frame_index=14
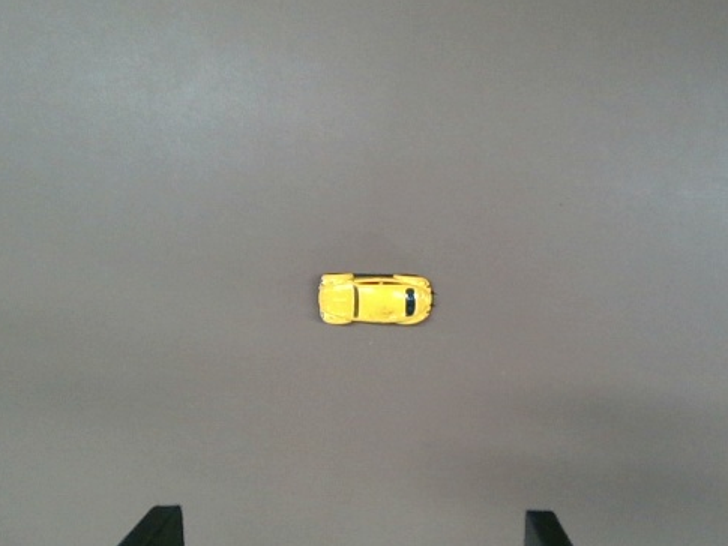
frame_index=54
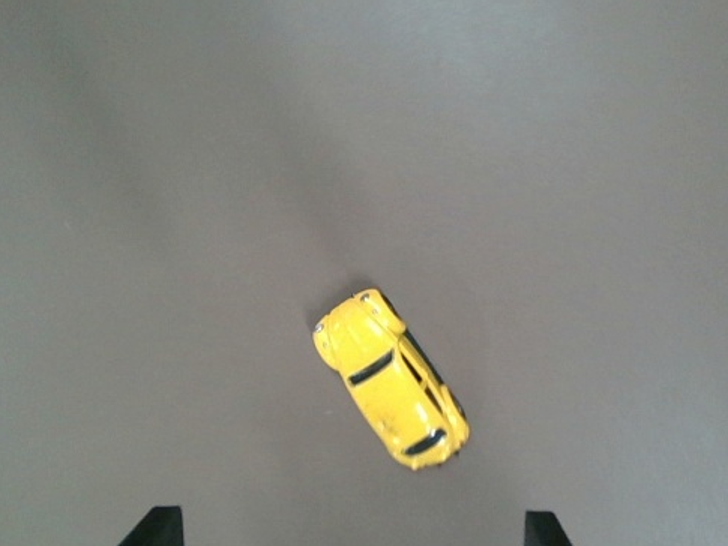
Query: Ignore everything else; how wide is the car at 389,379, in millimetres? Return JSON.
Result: {"result_mm": 45}
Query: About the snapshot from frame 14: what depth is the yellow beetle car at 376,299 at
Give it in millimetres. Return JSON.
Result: {"result_mm": 528}
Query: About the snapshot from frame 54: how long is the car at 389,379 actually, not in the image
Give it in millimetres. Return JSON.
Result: {"result_mm": 103}
